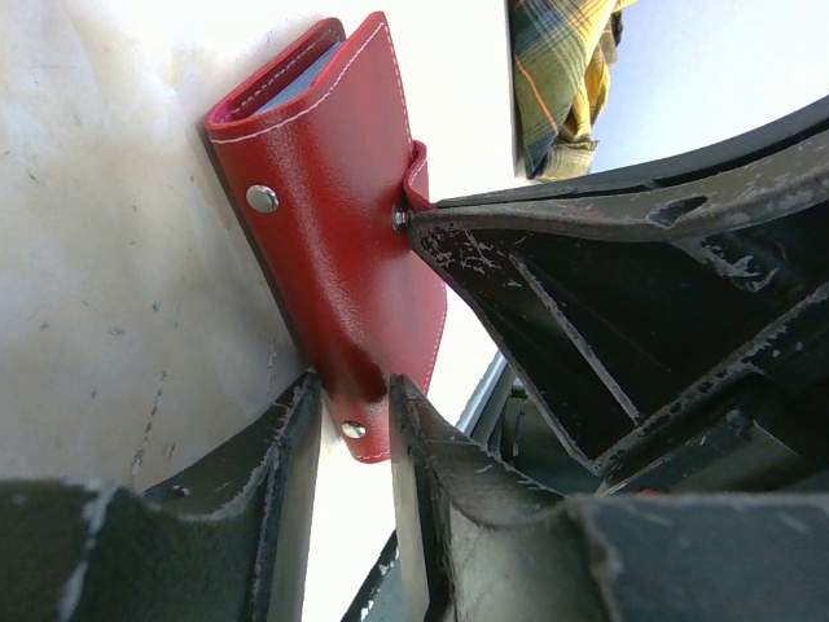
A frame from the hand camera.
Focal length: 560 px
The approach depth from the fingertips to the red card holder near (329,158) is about 0.9 inches.
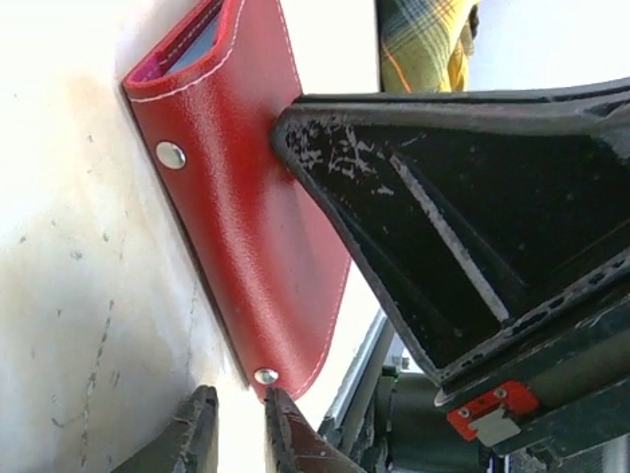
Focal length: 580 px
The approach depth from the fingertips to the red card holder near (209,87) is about 1.2 inches.
